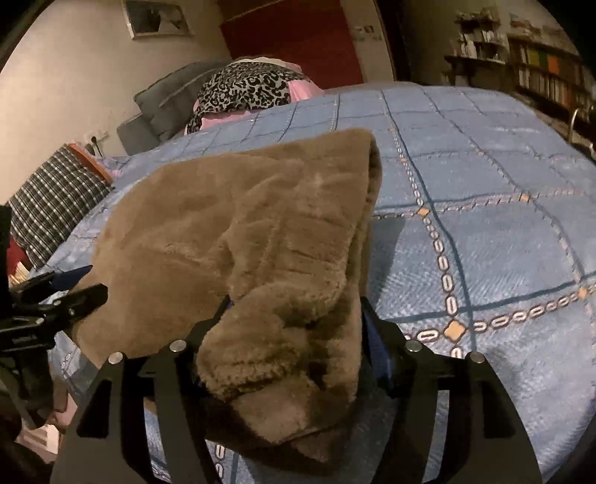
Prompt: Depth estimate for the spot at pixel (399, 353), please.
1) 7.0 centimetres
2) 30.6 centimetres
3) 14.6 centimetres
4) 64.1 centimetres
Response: 1

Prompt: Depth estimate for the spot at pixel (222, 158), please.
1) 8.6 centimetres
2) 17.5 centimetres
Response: 2

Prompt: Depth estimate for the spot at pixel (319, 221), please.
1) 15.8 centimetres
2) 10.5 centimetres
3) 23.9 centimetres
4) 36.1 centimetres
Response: 2

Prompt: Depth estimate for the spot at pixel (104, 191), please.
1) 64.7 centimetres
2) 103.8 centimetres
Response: 1

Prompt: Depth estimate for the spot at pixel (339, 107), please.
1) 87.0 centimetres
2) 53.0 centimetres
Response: 2

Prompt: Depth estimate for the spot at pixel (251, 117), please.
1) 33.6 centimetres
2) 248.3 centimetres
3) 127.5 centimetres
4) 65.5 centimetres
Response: 4

